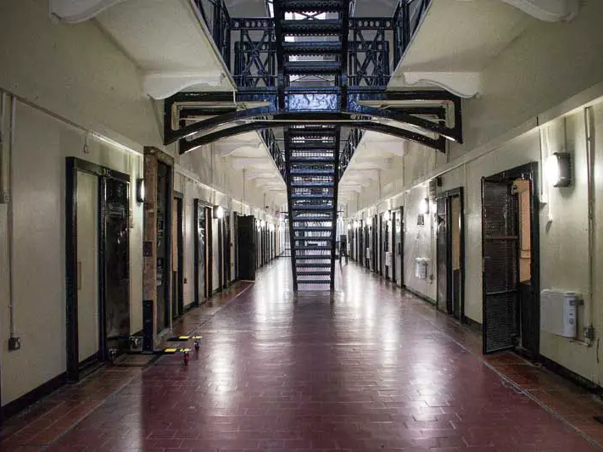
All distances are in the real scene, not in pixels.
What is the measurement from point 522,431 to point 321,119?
4.93m

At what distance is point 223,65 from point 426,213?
17.0 feet

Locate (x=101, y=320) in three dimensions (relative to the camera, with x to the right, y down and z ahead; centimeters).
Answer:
(-217, 103, 493)

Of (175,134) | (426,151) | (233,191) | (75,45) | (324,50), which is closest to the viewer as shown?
(75,45)

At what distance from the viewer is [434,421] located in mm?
3330

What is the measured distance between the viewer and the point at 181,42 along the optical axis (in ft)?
16.2

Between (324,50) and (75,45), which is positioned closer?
(75,45)

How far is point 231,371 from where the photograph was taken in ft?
15.1

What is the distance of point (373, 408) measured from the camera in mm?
3576

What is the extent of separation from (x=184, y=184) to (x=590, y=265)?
6326 mm

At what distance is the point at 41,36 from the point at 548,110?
15.2 feet

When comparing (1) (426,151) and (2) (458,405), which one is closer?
(2) (458,405)

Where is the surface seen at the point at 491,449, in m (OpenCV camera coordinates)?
(1.23, 1.45, 2.90)

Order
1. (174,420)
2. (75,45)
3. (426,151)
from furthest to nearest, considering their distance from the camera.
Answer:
(426,151) → (75,45) → (174,420)

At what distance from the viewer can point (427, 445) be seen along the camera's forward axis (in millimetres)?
2952

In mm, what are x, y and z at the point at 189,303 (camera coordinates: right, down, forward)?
(-2148, 1482, 8681)

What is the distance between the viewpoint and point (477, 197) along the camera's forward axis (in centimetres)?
637

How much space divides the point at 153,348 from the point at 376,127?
4.75 m

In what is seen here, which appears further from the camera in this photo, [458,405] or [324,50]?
[324,50]

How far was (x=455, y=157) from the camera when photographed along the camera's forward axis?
7.18 m

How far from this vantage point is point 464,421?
3.33 m

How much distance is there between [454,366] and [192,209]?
18.7 ft

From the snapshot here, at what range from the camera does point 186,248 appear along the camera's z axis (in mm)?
8454
